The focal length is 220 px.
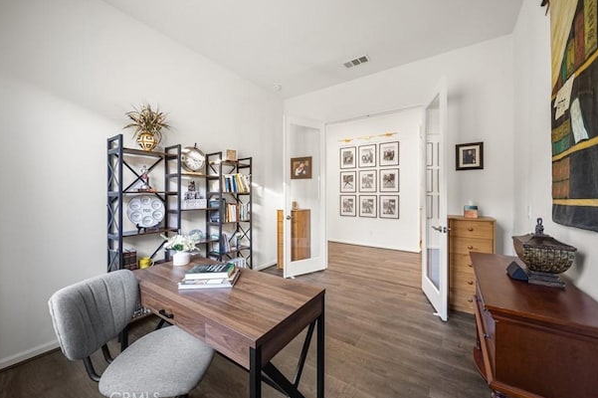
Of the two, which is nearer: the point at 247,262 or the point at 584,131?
the point at 584,131

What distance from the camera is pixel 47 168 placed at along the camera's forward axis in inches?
76.1

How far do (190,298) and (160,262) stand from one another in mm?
1636

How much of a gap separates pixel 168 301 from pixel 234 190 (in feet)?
6.70

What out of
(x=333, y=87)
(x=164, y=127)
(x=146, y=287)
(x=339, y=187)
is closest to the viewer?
(x=146, y=287)

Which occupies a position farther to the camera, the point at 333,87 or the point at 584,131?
the point at 333,87

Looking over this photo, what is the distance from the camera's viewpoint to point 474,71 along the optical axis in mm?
2650

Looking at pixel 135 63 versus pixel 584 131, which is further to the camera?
pixel 135 63

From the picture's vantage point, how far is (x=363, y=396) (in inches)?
58.3

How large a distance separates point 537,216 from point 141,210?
3597 mm

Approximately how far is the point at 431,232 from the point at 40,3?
14.4ft

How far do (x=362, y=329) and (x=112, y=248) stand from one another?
8.58ft

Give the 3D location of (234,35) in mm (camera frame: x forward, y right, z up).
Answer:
(2633, -762, 1950)

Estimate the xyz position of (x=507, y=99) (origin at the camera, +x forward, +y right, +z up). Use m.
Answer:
(2.46, 2.41, 1.15)

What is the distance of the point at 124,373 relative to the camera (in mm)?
1091

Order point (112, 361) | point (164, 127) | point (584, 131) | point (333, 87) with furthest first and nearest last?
point (333, 87) > point (164, 127) > point (112, 361) > point (584, 131)

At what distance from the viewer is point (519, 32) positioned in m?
2.16

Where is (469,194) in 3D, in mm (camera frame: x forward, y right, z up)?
(2703, 2126, 59)

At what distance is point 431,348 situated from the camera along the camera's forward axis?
1897 mm

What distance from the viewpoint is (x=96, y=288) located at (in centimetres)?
122

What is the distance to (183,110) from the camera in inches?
112

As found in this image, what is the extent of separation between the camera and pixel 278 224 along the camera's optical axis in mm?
4121

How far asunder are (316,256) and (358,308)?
1397mm
